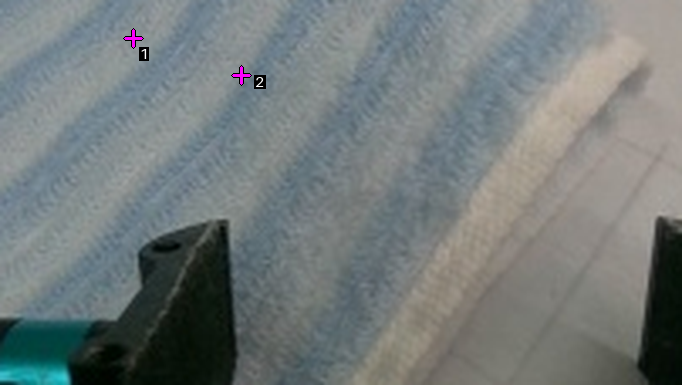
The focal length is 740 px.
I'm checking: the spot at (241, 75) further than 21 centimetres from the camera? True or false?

false

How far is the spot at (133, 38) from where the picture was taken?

Roughly 14 centimetres from the viewpoint.

